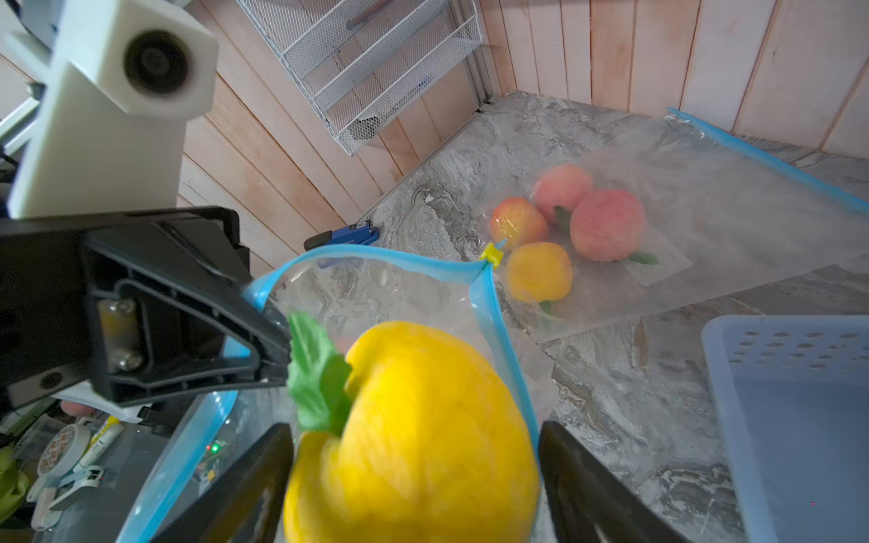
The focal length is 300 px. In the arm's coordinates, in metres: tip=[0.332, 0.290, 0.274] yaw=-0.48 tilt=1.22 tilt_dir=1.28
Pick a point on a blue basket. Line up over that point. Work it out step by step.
Blue basket: pixel (776, 347)
Spot straight below the gripper: (419, 440)
Error right in the picture ≈ 0.189 m
Error up in the picture ≈ 0.083 m
Picture right, in the arm's axes = (cos(yaw), sin(yaw)) = (cos(-0.48), sin(-0.48)) = (0.887, -0.462)
Picture up, in the arm's axes = (-sin(yaw), cos(yaw)) = (0.462, 0.887)
Move = error right × picture right + error up × picture up = 0.189 × (0.887, -0.462) + 0.083 × (0.462, 0.887) = (0.206, -0.014) m
Goal = tip + move = (0.332, 0.290) + (0.206, -0.014) = (0.538, 0.276) m
Length of the move = √(0.206² + (-0.014)²) = 0.206 m
Lined up before moving (within 0.02 m)? 0.206 ≥ 0.02, so no
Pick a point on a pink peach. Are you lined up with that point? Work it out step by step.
Pink peach: pixel (608, 219)
Spot straight below the gripper: (419, 440)
Error right in the picture ≈ 0.132 m
Error up in the picture ≈ 0.234 m
Picture right, in the arm's axes = (cos(yaw), sin(yaw)) = (cos(-0.48), sin(-0.48)) = (0.887, -0.462)
Picture up, in the arm's axes = (-sin(yaw), cos(yaw)) = (0.462, 0.887)
Move = error right × picture right + error up × picture up = 0.132 × (0.887, -0.462) + 0.234 × (0.462, 0.887) = (0.225, 0.147) m
Goal = tip + move = (0.332, 0.290) + (0.225, 0.147) = (0.557, 0.437) m
Length of the move = √(0.225² + 0.147²) = 0.269 m
Lined up (within 0.02 m)? 0.269 ≥ 0.02, so no
